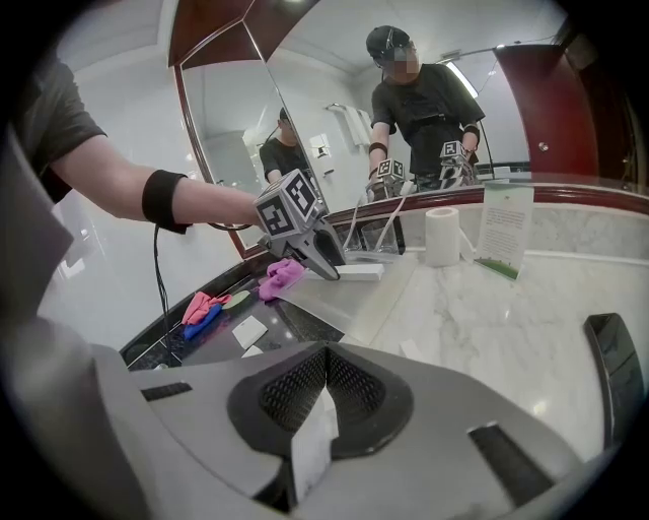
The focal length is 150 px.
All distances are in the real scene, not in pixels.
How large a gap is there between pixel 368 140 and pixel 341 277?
1359mm

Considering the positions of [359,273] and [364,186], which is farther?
[364,186]

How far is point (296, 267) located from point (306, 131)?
2.902 ft

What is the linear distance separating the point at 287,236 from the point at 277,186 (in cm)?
7.2

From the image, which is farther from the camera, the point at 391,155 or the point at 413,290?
the point at 391,155

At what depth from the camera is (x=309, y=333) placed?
0.25 meters

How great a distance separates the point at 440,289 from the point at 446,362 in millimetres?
127

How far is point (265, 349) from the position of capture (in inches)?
9.83

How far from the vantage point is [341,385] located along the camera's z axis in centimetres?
8.4

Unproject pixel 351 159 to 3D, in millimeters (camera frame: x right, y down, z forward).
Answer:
(195, -803, 1054)

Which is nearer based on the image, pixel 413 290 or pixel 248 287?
pixel 413 290

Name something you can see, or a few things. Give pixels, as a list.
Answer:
- small white packet (309, 446)

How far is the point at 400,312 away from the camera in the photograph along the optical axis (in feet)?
0.72

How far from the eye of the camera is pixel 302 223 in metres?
0.21

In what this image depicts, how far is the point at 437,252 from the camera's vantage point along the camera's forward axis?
26.1 cm

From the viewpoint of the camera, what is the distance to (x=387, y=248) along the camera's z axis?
0.35 metres

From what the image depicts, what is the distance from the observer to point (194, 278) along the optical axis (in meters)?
0.47

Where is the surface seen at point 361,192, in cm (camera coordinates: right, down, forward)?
(28.4, -57.0, 115.5)
